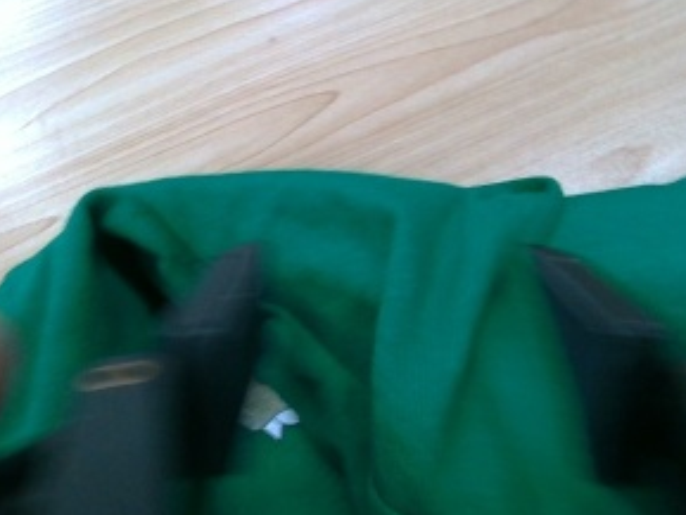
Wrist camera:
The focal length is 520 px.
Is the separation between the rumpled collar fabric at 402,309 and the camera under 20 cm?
Yes.
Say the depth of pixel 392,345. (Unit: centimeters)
Looks like 9 cm.
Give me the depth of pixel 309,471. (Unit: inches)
Maybe 4 in.
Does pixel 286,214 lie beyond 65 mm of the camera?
Yes.
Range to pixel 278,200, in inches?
Its depth is about 5 in.
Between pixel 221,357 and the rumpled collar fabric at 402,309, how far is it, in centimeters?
Approximately 4 cm.
